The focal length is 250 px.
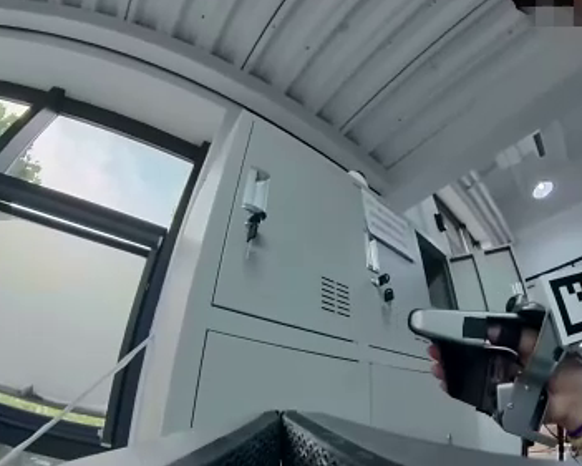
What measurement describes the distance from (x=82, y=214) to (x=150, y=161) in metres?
0.531

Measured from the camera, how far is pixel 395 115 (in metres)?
1.589

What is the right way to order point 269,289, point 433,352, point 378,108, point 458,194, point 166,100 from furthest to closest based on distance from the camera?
1. point 458,194
2. point 378,108
3. point 166,100
4. point 269,289
5. point 433,352

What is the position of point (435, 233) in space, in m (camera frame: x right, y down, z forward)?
(1.471, -0.046, 2.420)

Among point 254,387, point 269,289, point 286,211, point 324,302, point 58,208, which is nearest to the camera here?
point 254,387

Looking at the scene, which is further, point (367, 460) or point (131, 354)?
point (131, 354)

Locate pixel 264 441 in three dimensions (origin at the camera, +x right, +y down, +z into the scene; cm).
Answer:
(-1.0, 8.1, 7.6)

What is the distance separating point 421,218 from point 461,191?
312.1 centimetres

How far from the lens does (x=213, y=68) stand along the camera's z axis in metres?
1.239

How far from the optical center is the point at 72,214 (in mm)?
822

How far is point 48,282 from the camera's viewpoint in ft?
2.446

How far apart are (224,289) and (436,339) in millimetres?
245

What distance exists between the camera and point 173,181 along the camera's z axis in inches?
50.62

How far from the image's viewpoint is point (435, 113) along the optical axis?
60.56 inches

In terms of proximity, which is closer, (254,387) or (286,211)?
(254,387)

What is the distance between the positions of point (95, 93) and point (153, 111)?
0.353 metres

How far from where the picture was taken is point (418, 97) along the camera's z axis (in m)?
1.470

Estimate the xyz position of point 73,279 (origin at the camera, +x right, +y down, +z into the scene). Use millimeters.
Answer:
(-885, 147, 807)

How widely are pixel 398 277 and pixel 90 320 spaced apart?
43.62 inches

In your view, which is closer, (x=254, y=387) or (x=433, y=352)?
(x=433, y=352)

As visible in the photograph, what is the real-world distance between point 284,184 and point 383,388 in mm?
418

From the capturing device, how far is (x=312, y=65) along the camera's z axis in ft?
4.567

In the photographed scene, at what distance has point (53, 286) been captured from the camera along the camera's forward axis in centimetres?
75.3
